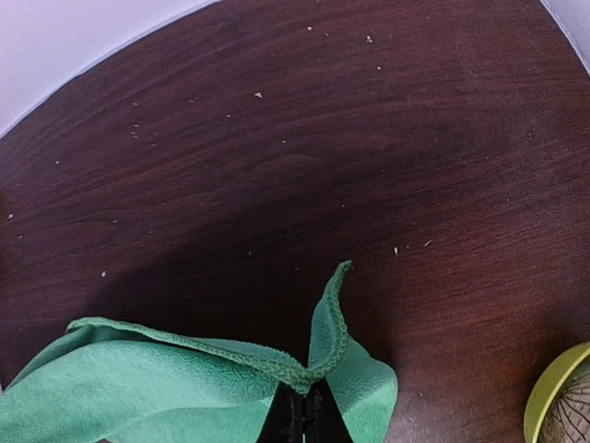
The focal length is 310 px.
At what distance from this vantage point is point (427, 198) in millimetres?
211

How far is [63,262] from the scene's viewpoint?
279mm

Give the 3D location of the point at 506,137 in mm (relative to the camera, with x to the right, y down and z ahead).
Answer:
(164, -65, 205)

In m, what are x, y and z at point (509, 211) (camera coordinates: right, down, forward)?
(0.155, -0.006, 0.195)

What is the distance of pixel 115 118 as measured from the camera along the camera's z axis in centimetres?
29.6

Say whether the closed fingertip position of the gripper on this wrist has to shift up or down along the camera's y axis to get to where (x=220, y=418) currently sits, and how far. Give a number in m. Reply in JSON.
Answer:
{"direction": "down", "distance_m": 0.097}

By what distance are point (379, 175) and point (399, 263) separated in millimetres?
65

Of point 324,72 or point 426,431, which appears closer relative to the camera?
point 426,431

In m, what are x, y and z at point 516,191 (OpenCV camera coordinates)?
(0.164, -0.021, 0.196)

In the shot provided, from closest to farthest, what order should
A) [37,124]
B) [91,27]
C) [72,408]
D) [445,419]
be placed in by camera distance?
[445,419], [72,408], [91,27], [37,124]

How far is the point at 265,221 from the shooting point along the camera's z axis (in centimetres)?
23.5

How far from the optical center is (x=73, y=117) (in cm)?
32.0

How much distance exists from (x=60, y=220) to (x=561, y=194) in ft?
1.636

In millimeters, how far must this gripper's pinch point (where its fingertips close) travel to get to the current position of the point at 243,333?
141

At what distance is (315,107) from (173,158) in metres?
0.134

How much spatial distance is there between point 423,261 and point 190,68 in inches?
11.10

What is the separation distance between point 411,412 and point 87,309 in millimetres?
311

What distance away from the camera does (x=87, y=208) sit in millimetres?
282

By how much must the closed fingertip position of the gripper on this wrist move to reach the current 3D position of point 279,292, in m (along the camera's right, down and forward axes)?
(-0.016, -0.002, 0.130)

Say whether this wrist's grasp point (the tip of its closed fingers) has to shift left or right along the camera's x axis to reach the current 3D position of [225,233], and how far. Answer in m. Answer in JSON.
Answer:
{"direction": "left", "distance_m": 0.060}

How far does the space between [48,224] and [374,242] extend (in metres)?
0.369

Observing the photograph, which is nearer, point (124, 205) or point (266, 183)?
point (266, 183)

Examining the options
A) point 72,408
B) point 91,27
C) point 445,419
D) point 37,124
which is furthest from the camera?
point 37,124

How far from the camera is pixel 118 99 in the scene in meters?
0.302

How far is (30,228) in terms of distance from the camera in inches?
12.05

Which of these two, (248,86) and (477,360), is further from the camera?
(248,86)

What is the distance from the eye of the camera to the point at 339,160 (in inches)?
9.08
